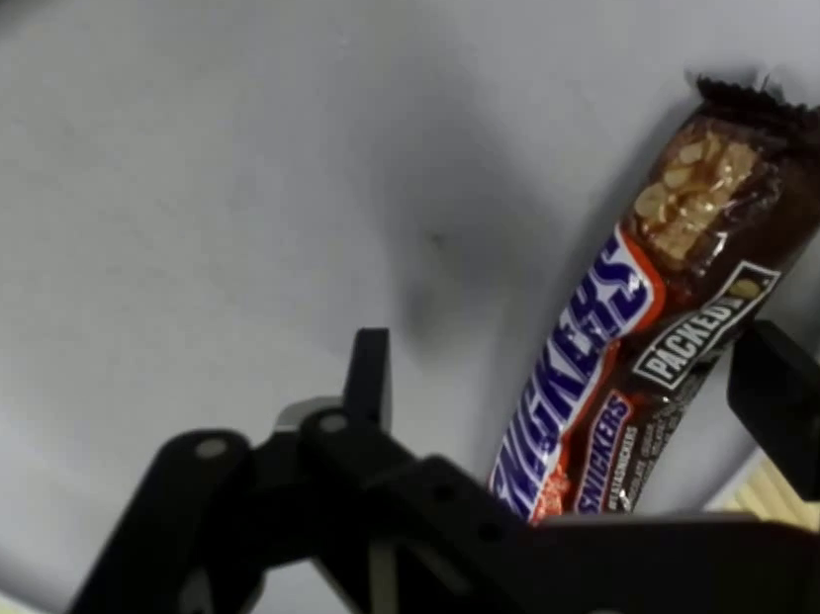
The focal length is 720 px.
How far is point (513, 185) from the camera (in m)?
0.17
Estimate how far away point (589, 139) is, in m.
0.16
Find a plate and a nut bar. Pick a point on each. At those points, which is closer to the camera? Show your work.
Plate: at (230, 143), depth ≈ 16.5 cm
Nut bar: at (736, 200), depth ≈ 13.7 cm
Comparison: 13.7 < 16.5
Closer: nut bar
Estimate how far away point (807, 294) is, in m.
0.16
